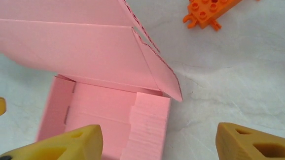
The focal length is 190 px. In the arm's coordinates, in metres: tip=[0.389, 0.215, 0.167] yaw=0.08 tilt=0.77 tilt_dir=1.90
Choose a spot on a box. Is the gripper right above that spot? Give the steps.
Box: at (148, 135)
Spot straight below the gripper: (188, 123)
Offset right in the image ≈ -0.039 m
Offset up in the image ≈ -0.010 m
Image right, in the arm's axes = (cos(yaw), sin(yaw)) = (cos(0.08), sin(0.08)) = (0.997, 0.080)
Image up, in the arm's axes = (-sin(yaw), cos(yaw)) = (-0.080, 0.997)
Move = offset right * image right + offset up * image up = -0.039 * (0.997, 0.080) + (-0.010) * (-0.080, 0.997) = (-0.038, -0.013) m
New position = tip + move = (0.389, 0.215) + (-0.038, -0.013) = (0.351, 0.202) m
Distance to move = sqrt((-0.038)^2 + (-0.013)^2) = 0.040 m
Lined up (within 0.02 m)? 0.040 >= 0.02, so no
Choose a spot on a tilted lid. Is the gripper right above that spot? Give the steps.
Tilted lid: at (74, 41)
Spot straight below the gripper: (188, 123)
Offset right in the image ≈ -0.083 m
Offset up in the image ≈ 0.071 m
Image right, in the arm's axes = (cos(yaw), sin(yaw)) = (cos(0.08), sin(0.08)) = (0.997, 0.080)
Image up, in the arm's axes = (-sin(yaw), cos(yaw)) = (-0.080, 0.997)
Move = offset right * image right + offset up * image up = -0.083 * (0.997, 0.080) + 0.071 * (-0.080, 0.997) = (-0.088, 0.064) m
New position = tip + move = (0.389, 0.215) + (-0.088, 0.064) = (0.301, 0.279) m
Distance to move = sqrt((-0.088)^2 + 0.064^2) = 0.109 m
Lined up (within 0.02 m)? 0.109 >= 0.02, so no
